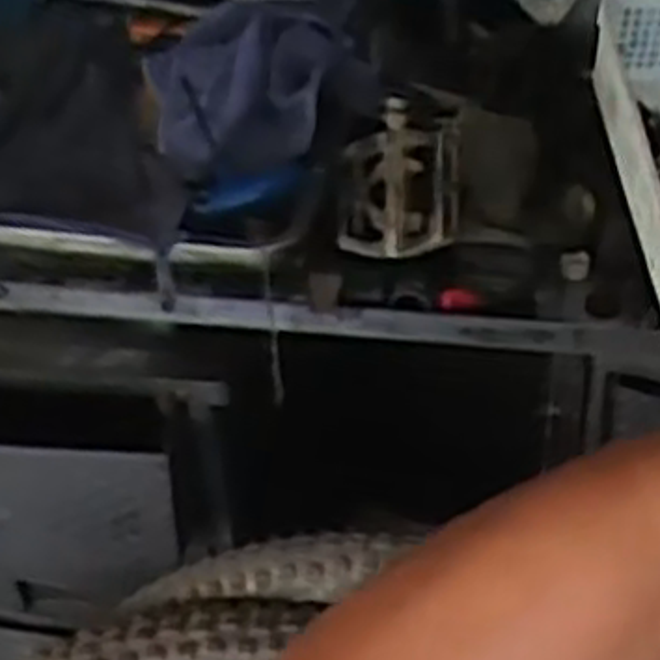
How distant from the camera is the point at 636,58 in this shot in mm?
1029

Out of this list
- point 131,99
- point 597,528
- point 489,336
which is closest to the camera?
point 597,528

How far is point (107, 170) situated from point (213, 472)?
292 mm

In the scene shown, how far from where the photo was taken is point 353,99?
1023mm

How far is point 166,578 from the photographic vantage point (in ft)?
3.488

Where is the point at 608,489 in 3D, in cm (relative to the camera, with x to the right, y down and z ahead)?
(9.0, 5.1, 40.6)

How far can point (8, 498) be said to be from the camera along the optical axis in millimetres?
1080

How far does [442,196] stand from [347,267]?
89mm

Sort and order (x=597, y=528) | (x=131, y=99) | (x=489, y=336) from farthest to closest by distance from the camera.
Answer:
(x=131, y=99)
(x=489, y=336)
(x=597, y=528)

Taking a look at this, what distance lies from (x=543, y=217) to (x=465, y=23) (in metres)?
0.314

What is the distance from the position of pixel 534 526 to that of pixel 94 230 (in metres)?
0.572

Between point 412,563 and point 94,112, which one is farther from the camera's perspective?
point 94,112

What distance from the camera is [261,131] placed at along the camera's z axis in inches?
39.43

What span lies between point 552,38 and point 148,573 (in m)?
0.607

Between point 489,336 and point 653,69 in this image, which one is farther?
point 653,69

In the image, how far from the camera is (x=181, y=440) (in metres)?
1.097

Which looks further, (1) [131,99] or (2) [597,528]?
(1) [131,99]

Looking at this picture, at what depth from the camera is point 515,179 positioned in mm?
953

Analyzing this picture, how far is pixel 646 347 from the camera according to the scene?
0.916 metres

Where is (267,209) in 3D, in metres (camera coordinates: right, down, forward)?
(-0.046, -0.088, 0.936)

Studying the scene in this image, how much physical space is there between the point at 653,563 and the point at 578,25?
2.917 ft

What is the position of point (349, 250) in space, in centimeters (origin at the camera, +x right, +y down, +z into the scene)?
(1.5, -6.0, 95.6)

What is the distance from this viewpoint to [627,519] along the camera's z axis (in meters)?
0.395
